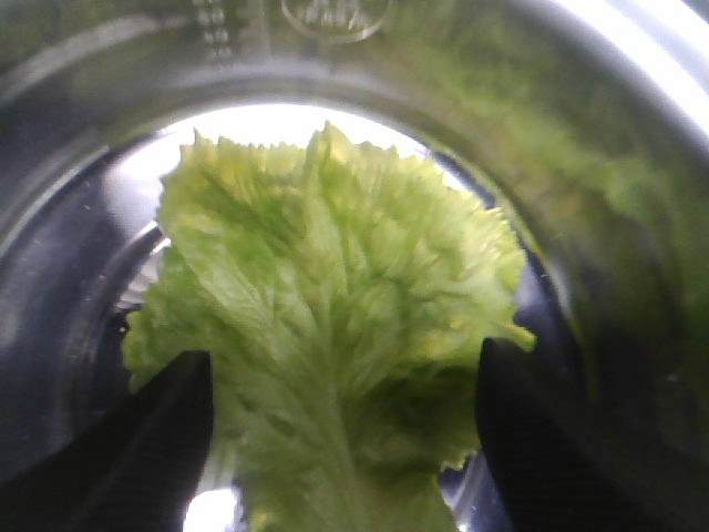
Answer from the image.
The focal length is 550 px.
Wrist-cam up/down from the gripper's centerline toward the lettuce: Up.
remaining TCP advance to the lettuce: 1.2 centimeters.
